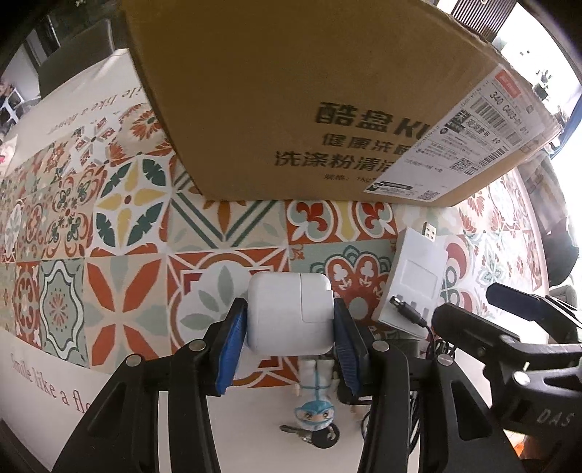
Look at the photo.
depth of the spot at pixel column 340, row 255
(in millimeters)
Estimated at 160 millimeters.
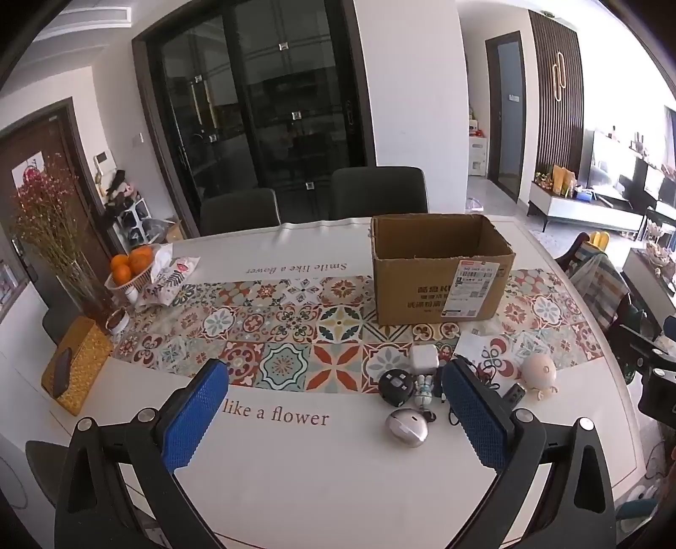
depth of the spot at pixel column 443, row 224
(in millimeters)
Estimated at 465 millimeters.
